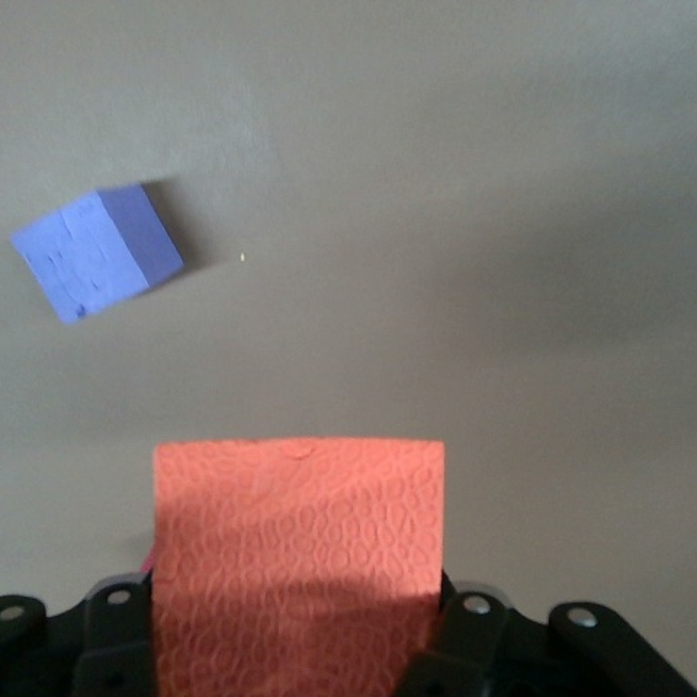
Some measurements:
(1) Is the purple-blue cube located at (99, 250)'s width under 4 centimeters? (Y/N)
Solution: N.
(2) For this image, determine the depth of the purple-blue cube located at (99, 250). Measure in centimetres.
Solution: 31.5 centimeters.
